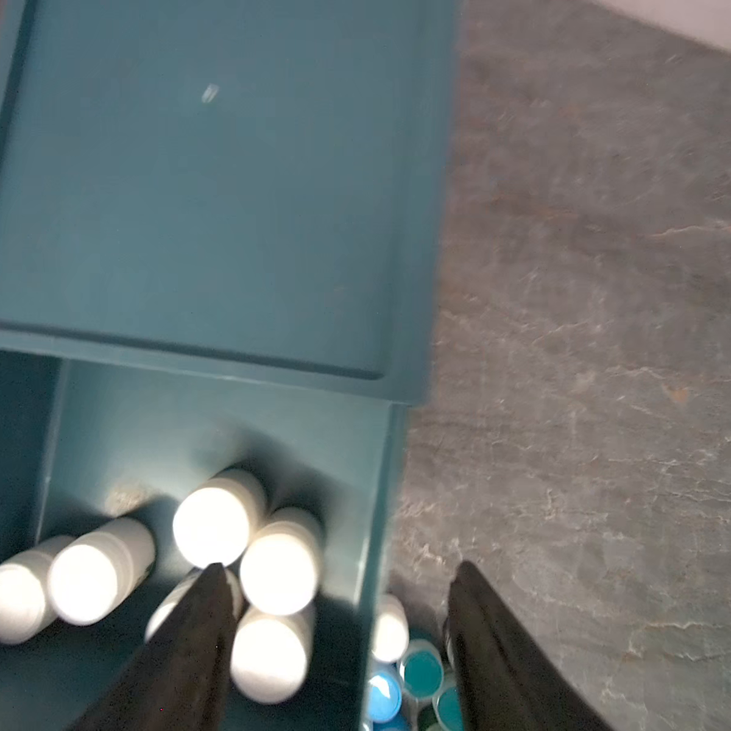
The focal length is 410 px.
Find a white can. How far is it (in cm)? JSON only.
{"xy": [218, 519], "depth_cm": 18.0}
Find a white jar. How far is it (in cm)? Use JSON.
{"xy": [100, 567], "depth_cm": 18.1}
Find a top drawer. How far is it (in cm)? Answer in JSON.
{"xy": [197, 214], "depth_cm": 15.1}
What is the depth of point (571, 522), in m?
0.341
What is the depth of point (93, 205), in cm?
15.3
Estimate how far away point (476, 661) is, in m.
0.082
